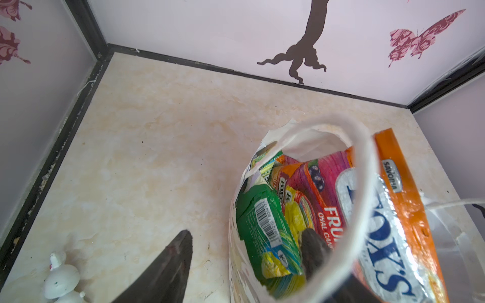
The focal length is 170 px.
1. Are my finger tips less than 3 inches off from the green packet at <265, 234>? (Y/N)
Y
